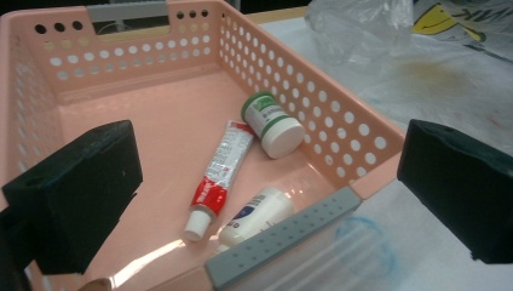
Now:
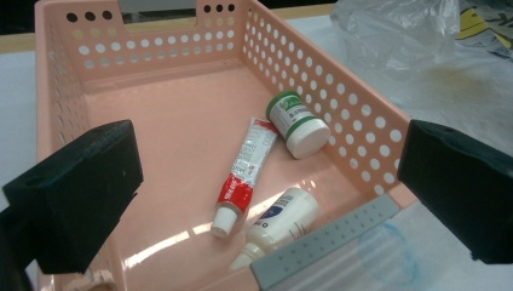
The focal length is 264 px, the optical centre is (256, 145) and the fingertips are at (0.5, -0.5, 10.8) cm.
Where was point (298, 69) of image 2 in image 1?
[271, 70]
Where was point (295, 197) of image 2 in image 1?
[268, 196]
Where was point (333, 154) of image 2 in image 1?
[309, 152]
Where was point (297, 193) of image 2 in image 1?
[269, 192]
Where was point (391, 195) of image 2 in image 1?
[352, 187]
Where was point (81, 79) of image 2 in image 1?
[54, 90]
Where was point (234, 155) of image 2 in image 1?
[209, 158]
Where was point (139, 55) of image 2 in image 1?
[114, 64]
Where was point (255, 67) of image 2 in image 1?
[232, 70]
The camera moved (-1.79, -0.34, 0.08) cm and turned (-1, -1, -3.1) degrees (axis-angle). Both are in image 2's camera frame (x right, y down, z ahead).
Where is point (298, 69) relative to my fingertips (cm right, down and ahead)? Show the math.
In image 1: (271, 70)
Lens distortion: small
Corrected for the turn = (271, 70) rotated by (1, 1, 3.1) degrees = (280, 66)
Disparity in x = 280 - 298 = -18 px
Pixels from centre = 280 - 256 = 24 px
Depth = (focal length * move right - pixels from centre * move ahead) / disparity = (264 * (-1.79) - 24 * 0.08) / (-18) = (-472.56 - 1.92) / (-18) = -474.48 / (-18) = 26.4 cm
Right of the camera = (x - centre x) * depth / focal length = (298 - 256) * 26.4 / 264 = 4.2 cm
Down from the camera = (y - centre y) * depth / focal length = (69 - 145) * 26.4 / 264 = -7.6 cm
Offset = (right, down, depth) - fingertips = (4.2, -7.6, 26.4) - (0.5, -0.5, 10.8) = (3.7, -7.1, 15.6) cm
Between the fingers? no
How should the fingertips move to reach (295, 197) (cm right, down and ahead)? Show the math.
In image 1: (268, 196)
Lens distortion: small
Corrected for the turn = (268, 196) rotated by (1, 1, 3.1) degrees = (270, 192)
Disparity in x = 270 - 295 = -25 px
Pixels from centre = 270 - 256 = 14 px
Depth = (focal length * move right - pixels from centre * move ahead) / disparity = (264 * (-1.79) - 14 * 0.08) / (-25) = (-472.56 - 1.12) / (-25) = -473.68 / (-25) = 18.9 cm
Right of the camera = (x - centre x) * depth / focal length = (295 - 256) * 18.9 / 264 = 2.8 cm
Down from the camera = (y - centre y) * depth / focal length = (197 - 145) * 18.9 / 264 = 3.7 cm
Offset = (right, down, depth) - fingertips = (2.8, 3.7, 18.9) - (0.5, -0.5, 10.8) = (2.3, 4.2, 8.1) cm
Between the fingers? no
